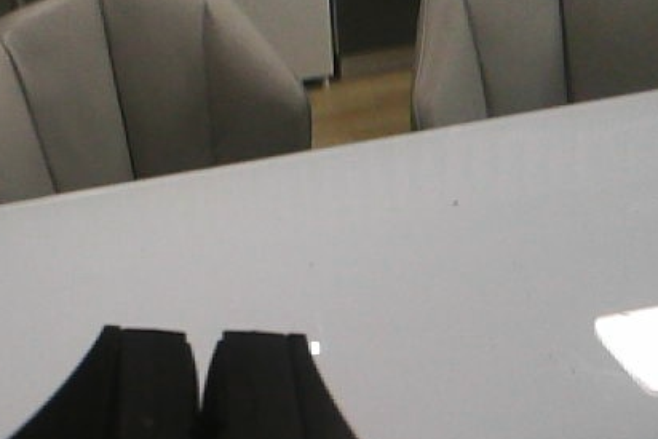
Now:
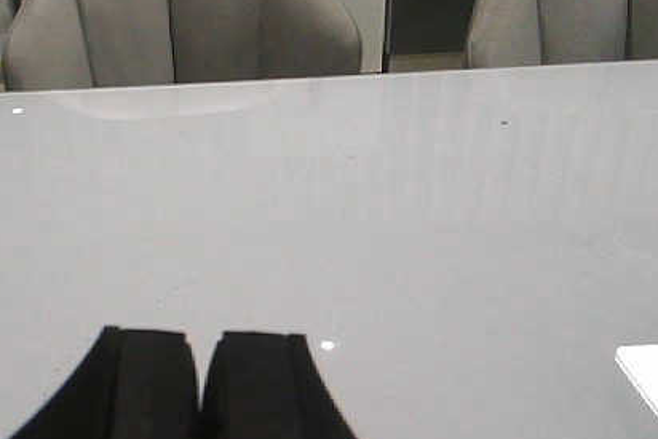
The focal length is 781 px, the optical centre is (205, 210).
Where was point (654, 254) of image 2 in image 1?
[613, 361]
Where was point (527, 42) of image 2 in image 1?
[469, 83]
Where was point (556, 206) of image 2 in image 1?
[516, 306]
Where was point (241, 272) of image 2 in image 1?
hidden
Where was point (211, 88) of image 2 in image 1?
[168, 181]
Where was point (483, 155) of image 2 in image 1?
[440, 244]
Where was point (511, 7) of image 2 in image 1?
[451, 52]
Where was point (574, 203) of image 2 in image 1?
[532, 301]
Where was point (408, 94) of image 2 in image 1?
[361, 170]
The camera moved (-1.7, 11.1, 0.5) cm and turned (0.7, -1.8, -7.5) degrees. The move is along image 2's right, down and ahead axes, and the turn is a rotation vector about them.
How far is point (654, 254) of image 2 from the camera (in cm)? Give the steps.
In image 1: (613, 361)
Lens distortion: small
Without the rotation = (613, 361) rotated by (-0.7, 1.8, 7.5) degrees = (621, 428)
Parallax in y = 428 - 254 = 174 px
Pixels from centre = 428 - 210 = 218 px
Depth = (focal length · move down - pixels from centre · move ahead) / parallax = (781 · 11.1 - 218 · 0.5) / 174 = (8669.1 - 109) / 174 = 8560.1 / 174 = 49.2 cm
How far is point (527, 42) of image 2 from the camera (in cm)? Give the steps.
In image 1: (469, 83)
Lens distortion: small
Without the rotation = (469, 83) rotated by (-0.7, 1.8, 7.5) degrees = (510, 129)
Parallax in y = 129 - 42 = 87 px
Pixels from centre = 129 - 210 = -81 px
Depth = (focal length · move down - pixels from centre · move ahead) / parallax = (781 · 11.1 - (-81) · 0.5) / 87 = (8669.1 - (-40.5)) / 87 = 8709.6 / 87 = 100.1 cm
